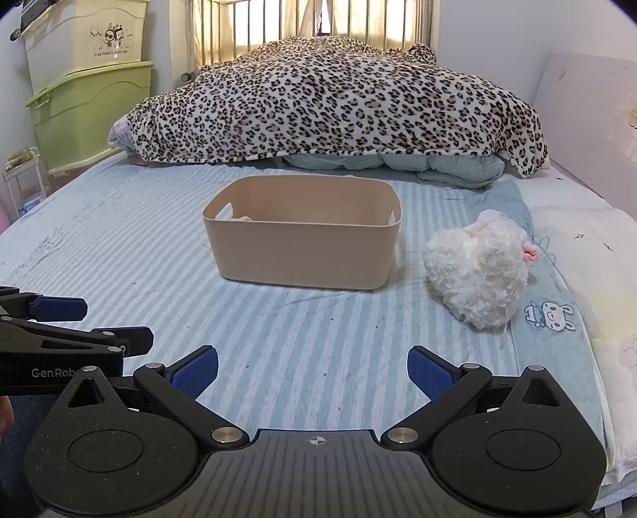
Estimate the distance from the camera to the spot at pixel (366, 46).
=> 1411 millimeters.
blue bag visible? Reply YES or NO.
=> NO.
